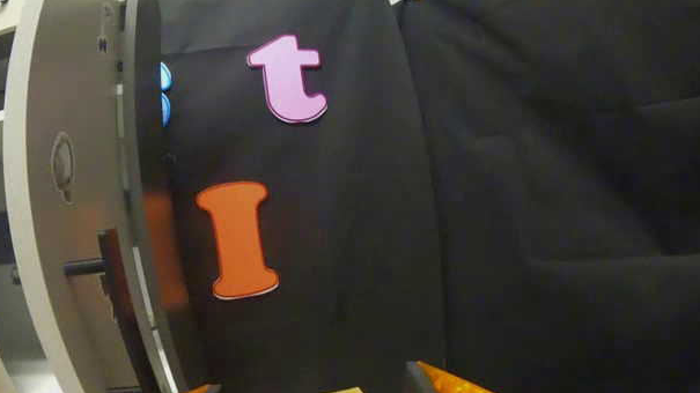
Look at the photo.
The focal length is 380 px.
Prompt: So how far away from us is point (427, 96) in this picture? Use centimetres.
Response: 112.6 centimeters

Prompt: Of point (208, 162) and point (469, 224), which is a longer way from the camera?
Response: Point (469, 224)

Prompt: Can you tell how far point (418, 76) is from the camera? Use centimetres.
Response: 115.5 centimeters

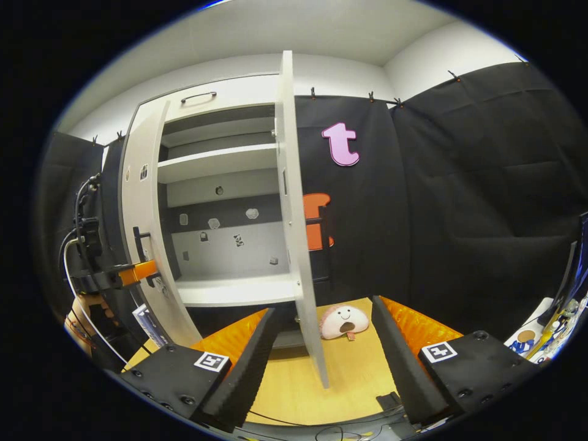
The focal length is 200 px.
Prompt: So how far away from us is point (269, 365) in this picture? Use centimetres.
Response: 54.9 centimeters

Prompt: Of point (298, 369) and point (452, 171), which is a longer way from the camera?
Response: Point (452, 171)

Prompt: Can you tell how far point (321, 139) is from the camera? Use centimetres.
Response: 98.1 centimeters

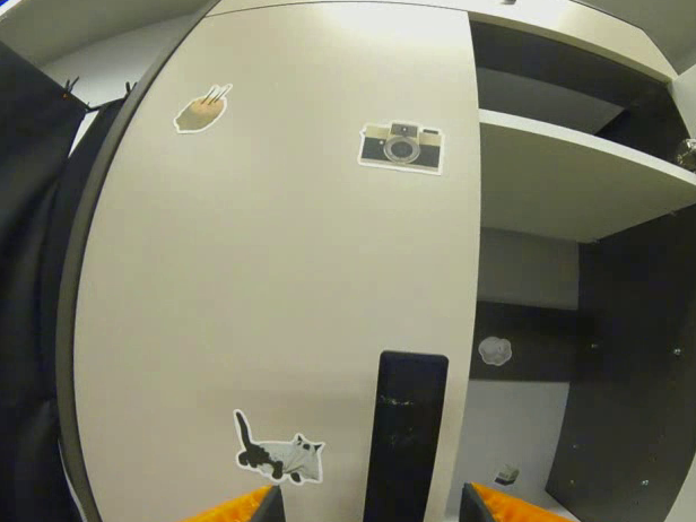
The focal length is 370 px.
Prompt: So how far away from us is point (442, 181) in this picture? Use centimetres.
Response: 20.2 centimeters

Prompt: Of point (374, 193) and point (619, 128), which is a longer way from the camera?
Response: Point (619, 128)

Prompt: Can you tell how far point (525, 357) is from the camera? Use centimetres.
Response: 45.6 centimeters

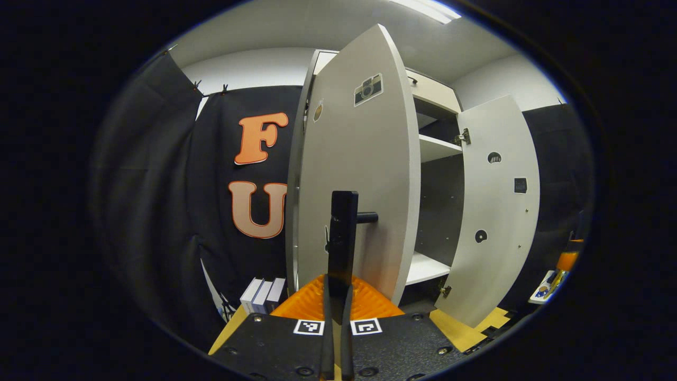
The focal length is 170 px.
Prompt: So how far away from us is point (246, 269) in this picture? Use centimetres.
Response: 77.7 centimeters

Prompt: Can you tell how far point (199, 183) is from the camera? Use centimetres.
Response: 69.6 centimeters

